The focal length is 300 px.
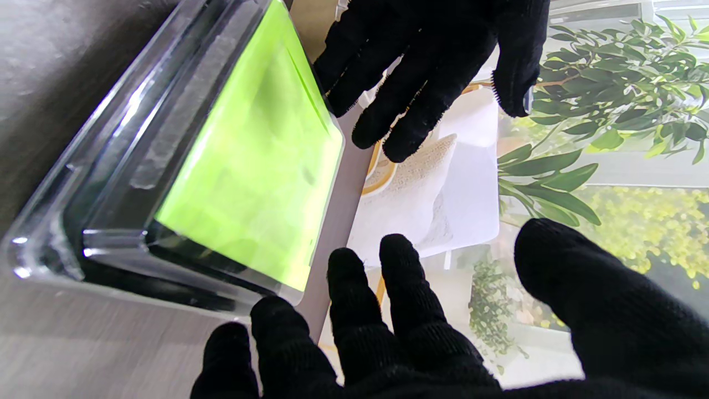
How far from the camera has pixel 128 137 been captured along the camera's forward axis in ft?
0.370

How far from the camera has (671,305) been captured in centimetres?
5.4

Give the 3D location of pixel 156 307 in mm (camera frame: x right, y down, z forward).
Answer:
(-114, 61, 166)

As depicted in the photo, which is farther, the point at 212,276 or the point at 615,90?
the point at 615,90

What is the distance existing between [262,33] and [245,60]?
0.021 meters

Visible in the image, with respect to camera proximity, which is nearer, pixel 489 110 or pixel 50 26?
pixel 50 26

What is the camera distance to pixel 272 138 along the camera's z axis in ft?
0.535

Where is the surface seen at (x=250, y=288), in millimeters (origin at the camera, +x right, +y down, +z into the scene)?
(-55, 46, 151)

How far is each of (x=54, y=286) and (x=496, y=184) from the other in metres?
0.408

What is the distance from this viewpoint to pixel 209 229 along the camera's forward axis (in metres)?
0.124

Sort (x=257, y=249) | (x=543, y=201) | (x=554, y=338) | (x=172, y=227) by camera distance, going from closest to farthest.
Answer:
(x=172, y=227)
(x=257, y=249)
(x=554, y=338)
(x=543, y=201)

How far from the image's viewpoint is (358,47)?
0.678 feet

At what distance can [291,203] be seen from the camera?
18.3 centimetres

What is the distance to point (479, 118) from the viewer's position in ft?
1.462

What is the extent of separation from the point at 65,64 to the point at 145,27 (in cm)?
4.3

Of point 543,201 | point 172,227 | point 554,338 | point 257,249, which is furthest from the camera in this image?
point 543,201

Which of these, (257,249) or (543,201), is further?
(543,201)

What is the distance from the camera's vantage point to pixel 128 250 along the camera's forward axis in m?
0.100

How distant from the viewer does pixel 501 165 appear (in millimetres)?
414

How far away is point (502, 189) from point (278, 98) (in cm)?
32.7

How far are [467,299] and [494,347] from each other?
5.2cm

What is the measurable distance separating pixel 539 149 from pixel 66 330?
481 mm

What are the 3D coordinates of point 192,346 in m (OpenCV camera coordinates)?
(-0.109, 0.097, 0.194)
